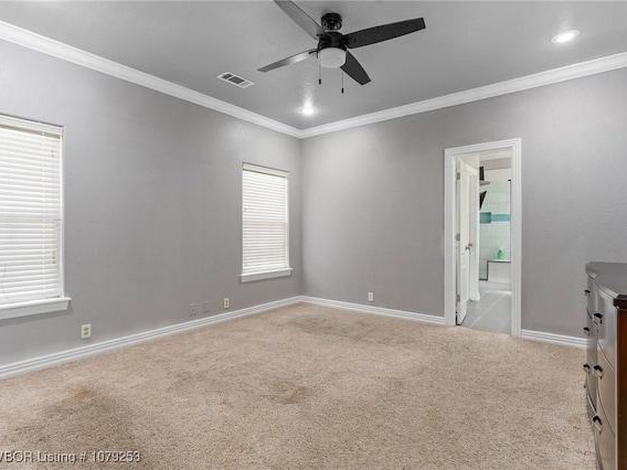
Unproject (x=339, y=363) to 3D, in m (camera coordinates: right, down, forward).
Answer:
(0.24, 1.16, 3.04)

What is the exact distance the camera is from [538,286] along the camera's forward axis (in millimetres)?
3557

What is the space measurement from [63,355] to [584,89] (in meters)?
5.55

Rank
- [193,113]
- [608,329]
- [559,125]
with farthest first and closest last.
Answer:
[193,113] > [559,125] > [608,329]

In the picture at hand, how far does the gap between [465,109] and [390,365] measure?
3.08 m

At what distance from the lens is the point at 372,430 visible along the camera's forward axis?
2.00 metres

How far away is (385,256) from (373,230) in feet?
1.37

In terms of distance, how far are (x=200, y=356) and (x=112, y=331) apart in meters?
0.96

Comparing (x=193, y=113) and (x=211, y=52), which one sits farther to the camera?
(x=193, y=113)

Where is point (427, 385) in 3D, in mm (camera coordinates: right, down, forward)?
(884, 1164, 2584)

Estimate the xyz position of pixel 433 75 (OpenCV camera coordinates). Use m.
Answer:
(1.27, -1.69, 3.54)

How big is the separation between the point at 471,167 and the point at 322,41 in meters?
3.81

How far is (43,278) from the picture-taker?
3.03 m

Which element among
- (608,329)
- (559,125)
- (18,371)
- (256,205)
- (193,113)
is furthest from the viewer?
(256,205)

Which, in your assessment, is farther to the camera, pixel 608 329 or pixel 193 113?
pixel 193 113

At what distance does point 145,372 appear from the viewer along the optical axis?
9.43ft

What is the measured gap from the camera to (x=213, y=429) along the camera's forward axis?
2040mm

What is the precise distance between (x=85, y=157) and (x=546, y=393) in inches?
172

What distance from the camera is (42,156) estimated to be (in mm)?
3036

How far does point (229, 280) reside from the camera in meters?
4.49

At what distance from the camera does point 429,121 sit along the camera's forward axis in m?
4.30

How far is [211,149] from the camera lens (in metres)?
4.29

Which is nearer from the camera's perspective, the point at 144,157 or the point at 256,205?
the point at 144,157
